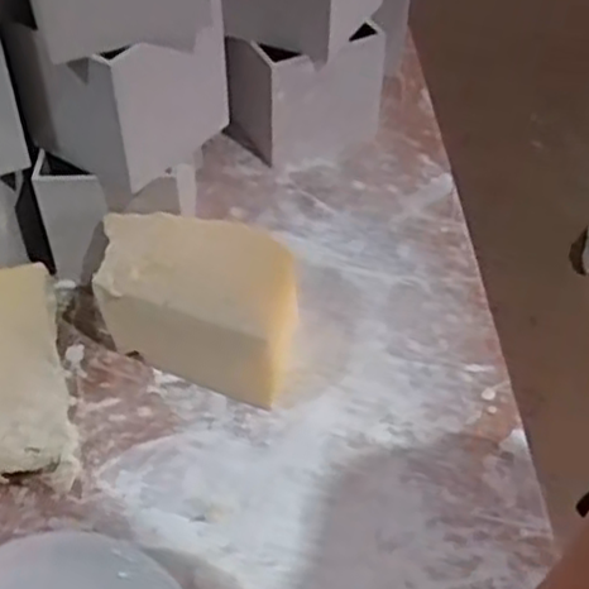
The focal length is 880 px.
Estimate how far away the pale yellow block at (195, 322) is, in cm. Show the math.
Opposite edges: (95, 302), (298, 302)
Physical span ≈ 15.1 cm
Span in the image = 298 - 95 = 203 px
Depth = focal length · physical span / span in the image = 880 · 15.1 / 203 = 65.5 cm
